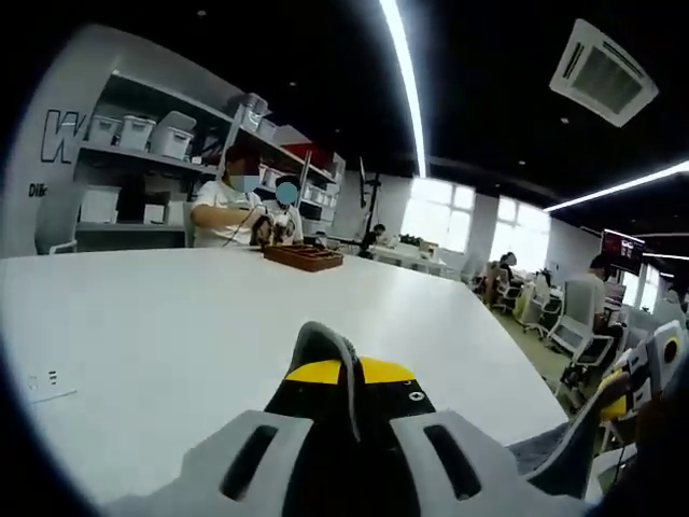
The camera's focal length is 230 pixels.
From the lens, the wooden tray at pixel 303,257 is about 2.8 feet away.
From the viewpoint of this photo, the table at pixel 162,323 is 0.8 feet away.
Weighing the spot at 488,279 against the spot at 439,213 for camera distance, the nearer is the spot at 488,279.
Looking through the camera, the spot at 443,335 is about 1.6 feet away.
